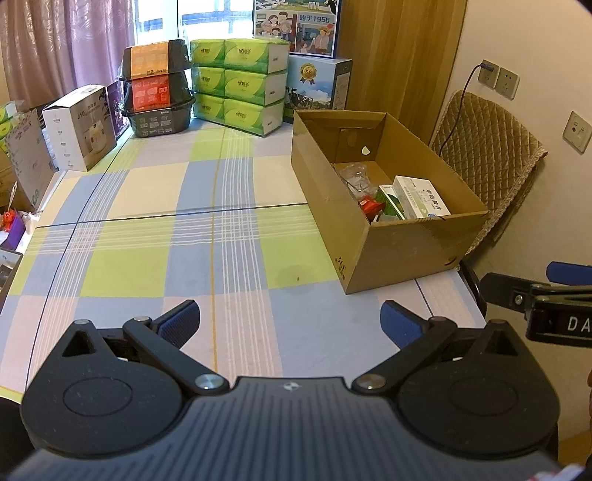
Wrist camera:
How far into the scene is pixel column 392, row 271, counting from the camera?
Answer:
About 35.5 cm from the camera.
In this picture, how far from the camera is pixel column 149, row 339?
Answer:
Close to 7.5 cm.
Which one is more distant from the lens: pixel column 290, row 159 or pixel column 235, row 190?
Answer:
Pixel column 290, row 159 sits farther back.
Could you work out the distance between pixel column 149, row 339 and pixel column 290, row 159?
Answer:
Around 57.2 cm, point to point.
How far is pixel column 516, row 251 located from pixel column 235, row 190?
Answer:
Best guess: 85.9 cm.
